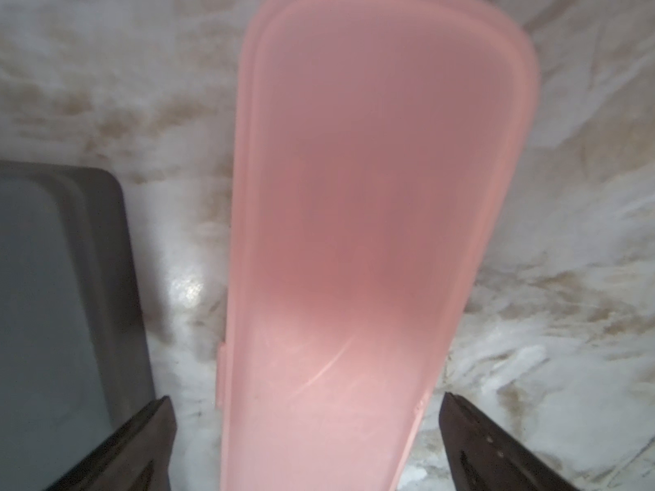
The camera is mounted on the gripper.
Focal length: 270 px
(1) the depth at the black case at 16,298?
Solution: Roughly 6.4 cm.
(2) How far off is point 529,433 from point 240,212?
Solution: Roughly 16.2 cm.
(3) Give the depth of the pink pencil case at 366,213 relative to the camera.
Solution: Roughly 9.2 cm.
